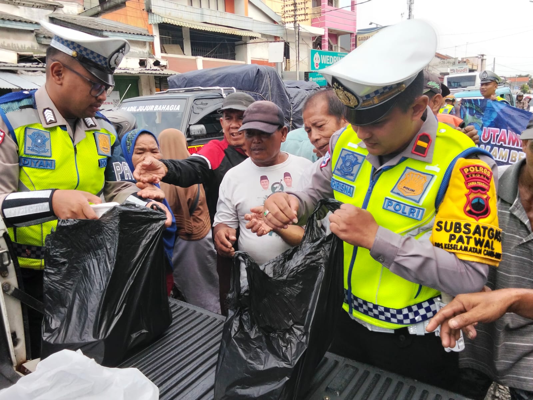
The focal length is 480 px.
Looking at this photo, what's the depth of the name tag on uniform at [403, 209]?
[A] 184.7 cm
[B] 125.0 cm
[B] 125.0 cm
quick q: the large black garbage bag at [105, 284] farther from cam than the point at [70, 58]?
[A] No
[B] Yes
[A] No
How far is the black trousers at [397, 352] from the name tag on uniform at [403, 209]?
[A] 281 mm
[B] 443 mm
[B] 443 mm
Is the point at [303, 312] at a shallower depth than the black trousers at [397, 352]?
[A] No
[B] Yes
[B] Yes
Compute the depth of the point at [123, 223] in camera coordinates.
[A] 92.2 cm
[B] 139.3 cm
[B] 139.3 cm
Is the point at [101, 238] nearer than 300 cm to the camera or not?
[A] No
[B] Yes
[B] Yes
